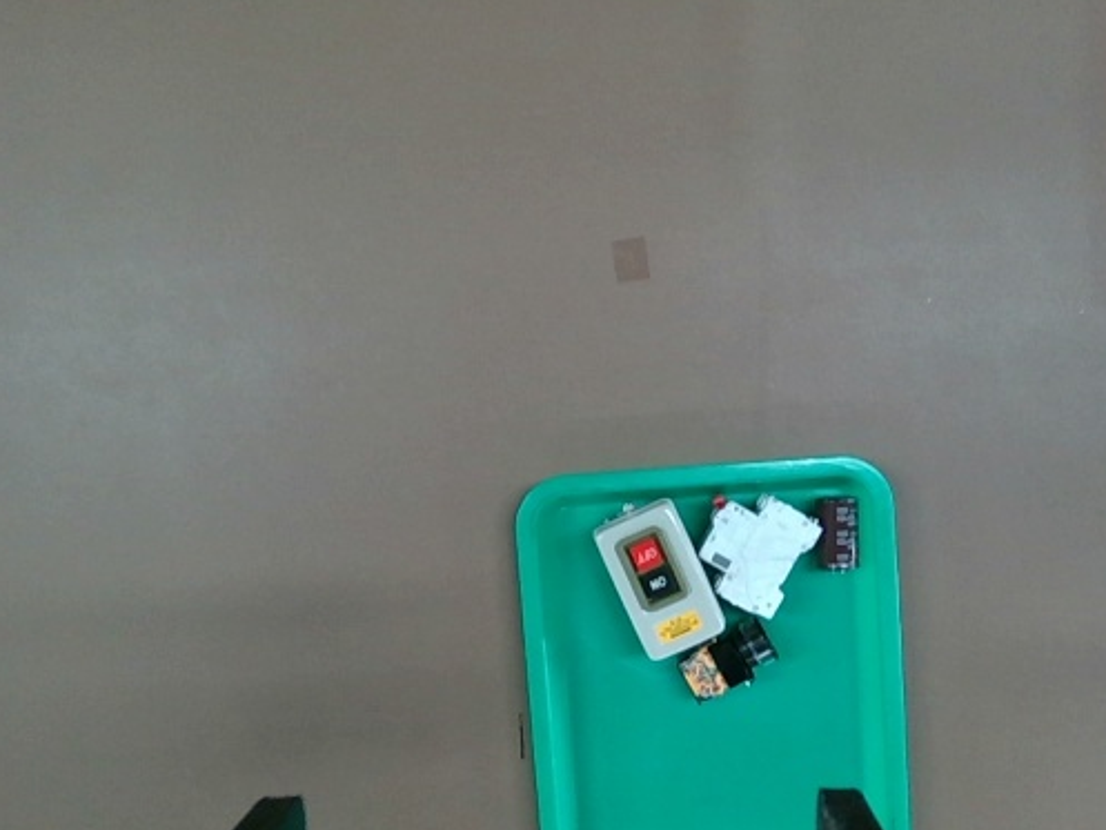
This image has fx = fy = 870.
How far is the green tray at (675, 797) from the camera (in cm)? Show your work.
True size ~ 26.4 cm
Edge pixels: (530, 707), (901, 682)
Apparent size = sqrt((901 - 530)**2 + (707 - 682)**2) = 372 px
Depth = focal length * true size / apparent size = 870 * 26.4 / 372 = 61.7 cm
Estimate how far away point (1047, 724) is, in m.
0.636
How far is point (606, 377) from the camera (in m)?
0.617
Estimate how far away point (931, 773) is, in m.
0.639
